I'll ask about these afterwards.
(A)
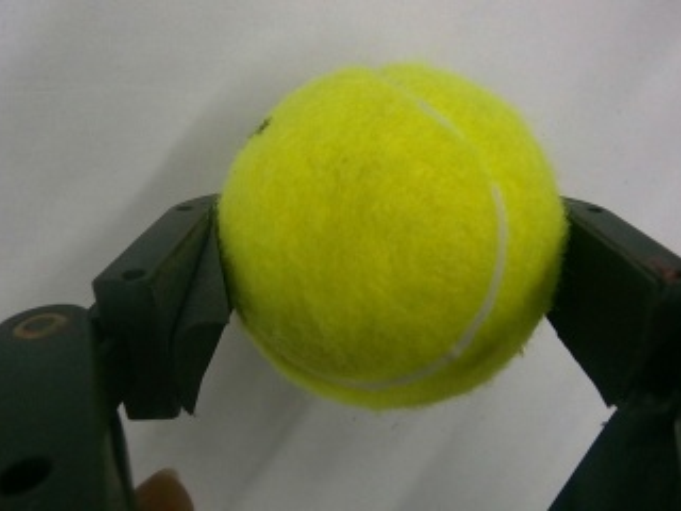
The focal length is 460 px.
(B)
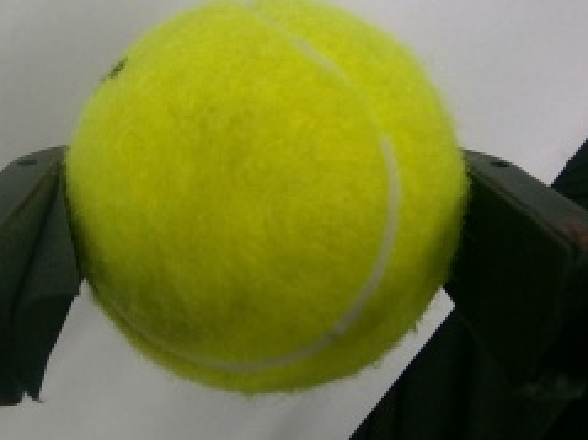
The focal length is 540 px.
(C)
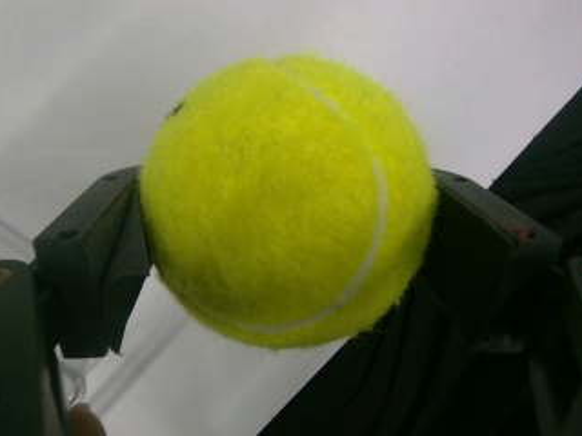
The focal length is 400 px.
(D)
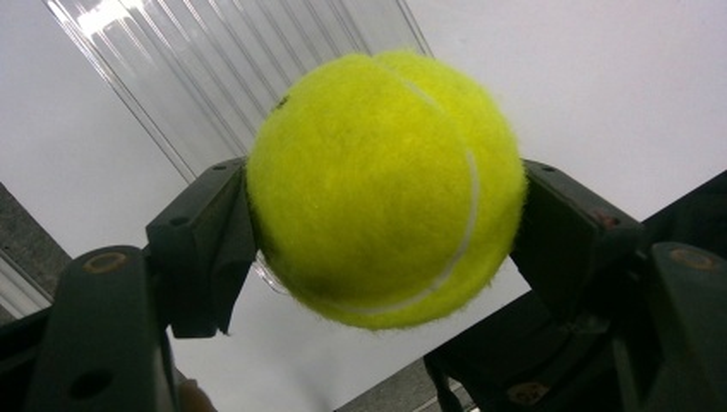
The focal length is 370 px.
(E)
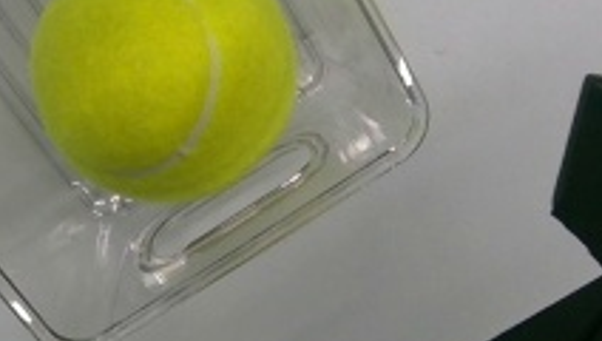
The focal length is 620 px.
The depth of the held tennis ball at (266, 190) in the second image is 2.4 inches.
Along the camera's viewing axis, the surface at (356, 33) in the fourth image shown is 7.7 inches out.
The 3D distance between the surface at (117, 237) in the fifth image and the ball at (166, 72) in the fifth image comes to 3.8 inches.
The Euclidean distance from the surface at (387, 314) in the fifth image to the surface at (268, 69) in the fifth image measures 5.3 inches.
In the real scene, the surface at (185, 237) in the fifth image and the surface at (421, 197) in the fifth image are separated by 3.3 inches, point to point.
